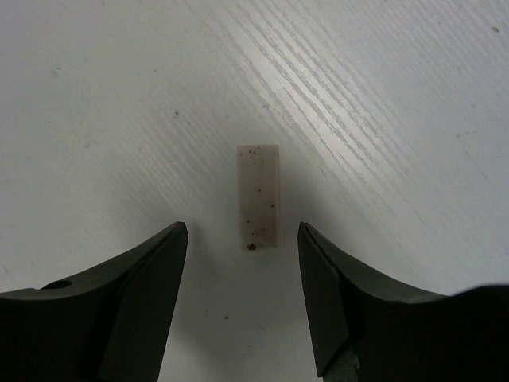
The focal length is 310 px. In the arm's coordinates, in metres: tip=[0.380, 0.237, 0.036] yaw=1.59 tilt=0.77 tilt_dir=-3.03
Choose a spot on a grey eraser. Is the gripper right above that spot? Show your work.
Grey eraser: at (260, 196)
Spot straight below the gripper: (245, 224)
Gap right in the picture ≈ 0.007 m
Gap up in the picture ≈ 0.015 m
Picture right, in the arm's axes = (cos(yaw), sin(yaw)) = (cos(1.59), sin(1.59)) = (-0.019, 1.000)
Picture up, in the arm's axes = (-sin(yaw), cos(yaw)) = (-1.000, -0.019)
Move = gap right · picture right + gap up · picture up = 0.007 · (-0.019, 1.000) + 0.015 · (-1.000, -0.019) = (-0.015, 0.007) m
New position = tip + move = (0.380, 0.237) + (-0.015, 0.007) = (0.365, 0.244) m
Length of the move = √((-0.015)² + 0.007²) = 0.017 m
Lined up (within 0.02 m)? 0.017 < 0.02, so yes
